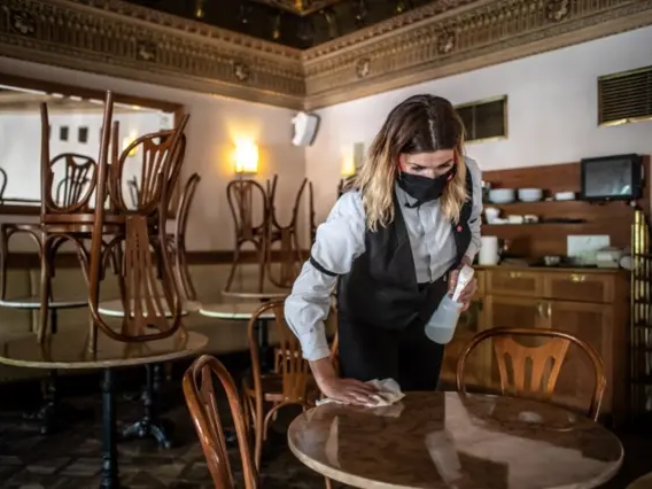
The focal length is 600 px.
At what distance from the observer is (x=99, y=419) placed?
397 cm

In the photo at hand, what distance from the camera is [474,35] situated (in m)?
5.23

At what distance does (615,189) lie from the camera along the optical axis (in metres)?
4.16

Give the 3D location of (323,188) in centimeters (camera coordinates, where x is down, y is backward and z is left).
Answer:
(-63, -677, 3)

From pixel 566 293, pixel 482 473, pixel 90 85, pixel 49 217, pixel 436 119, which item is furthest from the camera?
pixel 90 85

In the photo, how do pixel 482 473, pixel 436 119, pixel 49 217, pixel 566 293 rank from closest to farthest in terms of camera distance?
pixel 482 473 < pixel 436 119 < pixel 49 217 < pixel 566 293

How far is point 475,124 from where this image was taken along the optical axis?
17.2 feet

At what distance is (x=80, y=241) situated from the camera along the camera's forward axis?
2.59 metres

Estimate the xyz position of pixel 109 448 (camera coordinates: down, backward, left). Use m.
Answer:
(0.86, -2.53, 0.92)

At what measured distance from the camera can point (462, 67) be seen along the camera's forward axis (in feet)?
17.6

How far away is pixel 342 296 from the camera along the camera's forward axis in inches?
70.6

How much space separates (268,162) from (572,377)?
391 cm

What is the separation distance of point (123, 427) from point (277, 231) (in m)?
2.59

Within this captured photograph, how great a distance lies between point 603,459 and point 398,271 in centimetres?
72

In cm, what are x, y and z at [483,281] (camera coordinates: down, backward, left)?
(28, -450, -119)

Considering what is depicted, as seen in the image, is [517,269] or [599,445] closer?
[599,445]

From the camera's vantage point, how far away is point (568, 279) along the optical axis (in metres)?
3.99

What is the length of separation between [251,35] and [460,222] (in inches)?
200

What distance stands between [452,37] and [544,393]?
4240mm

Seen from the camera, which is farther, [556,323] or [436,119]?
[556,323]

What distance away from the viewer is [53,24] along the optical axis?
198 inches

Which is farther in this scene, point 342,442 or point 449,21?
point 449,21

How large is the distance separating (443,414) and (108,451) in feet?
5.45
